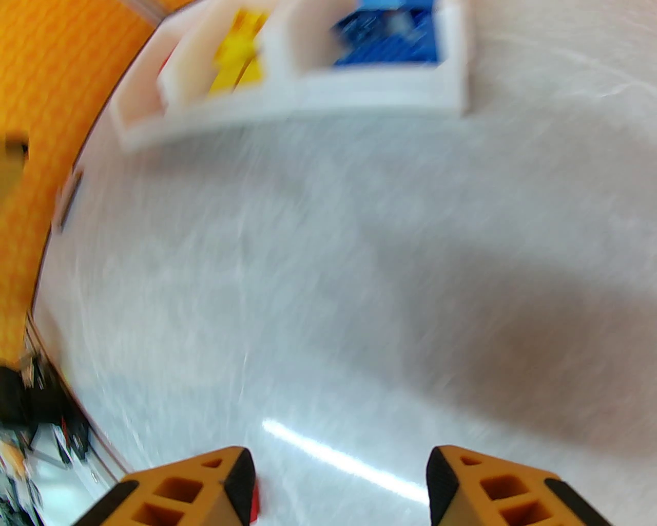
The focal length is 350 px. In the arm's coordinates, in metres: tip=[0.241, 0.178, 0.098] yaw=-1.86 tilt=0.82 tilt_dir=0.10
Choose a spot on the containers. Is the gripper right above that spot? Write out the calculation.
Containers: pixel (359, 87)
Where the gripper would land: (404, 413)
Offset right in the image ≈ -0.003 m
Offset up in the image ≈ 0.186 m
Image right, in the arm's axes = (cos(yaw), sin(yaw)) = (cos(-1.86), sin(-1.86)) = (-0.285, -0.958)
Image up, in the arm's axes = (-sin(yaw), cos(yaw)) = (0.958, -0.285)
Move = offset right × image right + offset up × image up = -0.003 × (-0.285, -0.958) + 0.186 × (0.958, -0.285) = (0.179, -0.050) m
Target = tip + move = (0.241, 0.178) + (0.179, -0.050) = (0.420, 0.128) m
Length of the move = √(0.179² + (-0.050)²) = 0.186 m
Lined up (within 0.02 m)? 0.186 ≥ 0.02, so no
